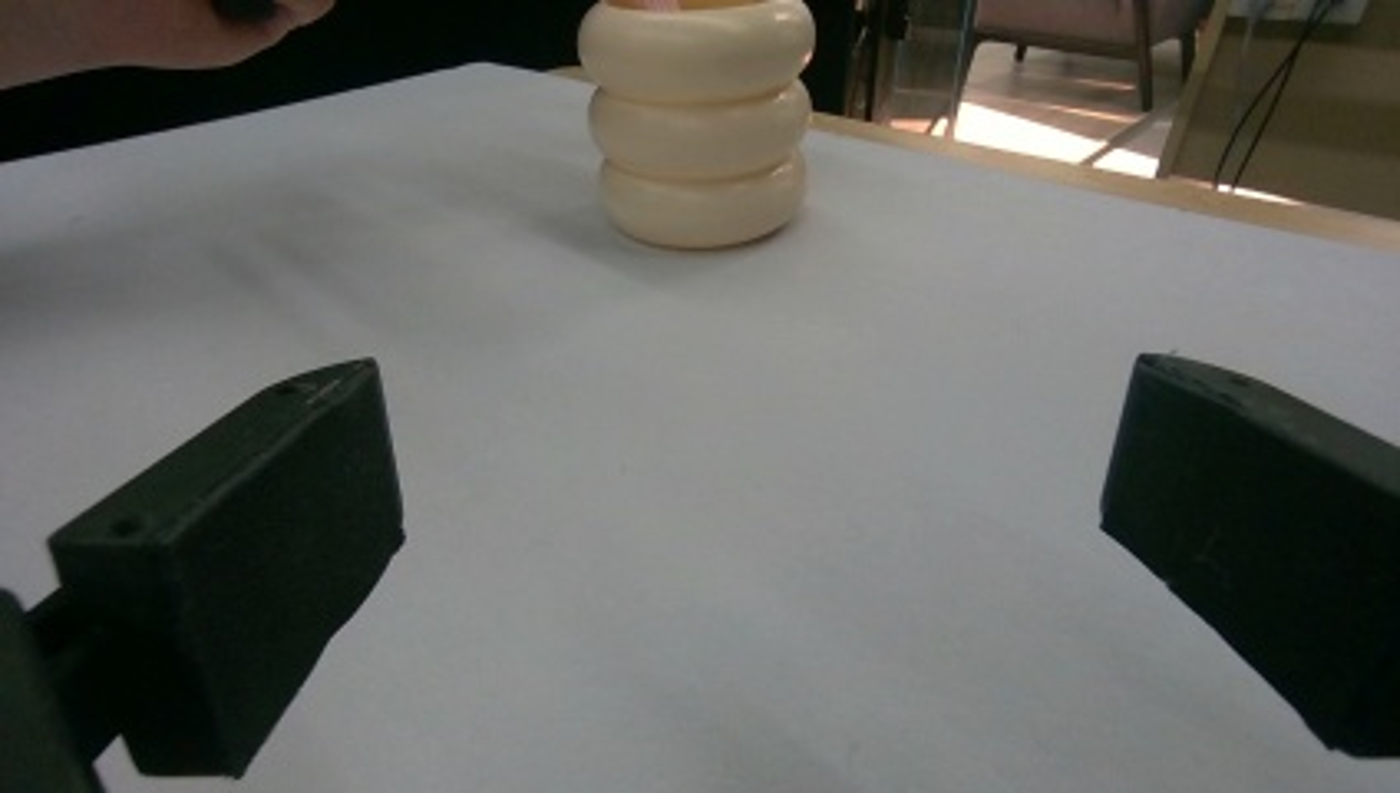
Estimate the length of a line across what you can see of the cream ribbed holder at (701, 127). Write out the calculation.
Actual size: about 9.7 cm
Edge pixels: (589, 125), (807, 125)
Apparent size = 807 - 589 = 218 px
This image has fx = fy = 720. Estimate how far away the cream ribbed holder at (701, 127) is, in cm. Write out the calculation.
Depth = focal length * actual size / apparent size = 720 * 9.7 / 218 = 32.0 cm
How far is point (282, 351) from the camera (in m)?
0.28
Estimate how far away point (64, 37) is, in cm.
28.3
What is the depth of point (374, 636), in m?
0.17
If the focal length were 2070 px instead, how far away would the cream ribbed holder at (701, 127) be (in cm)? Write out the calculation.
Depth = focal length * actual size / apparent size = 2070 * 9.7 / 218 = 92.1 cm
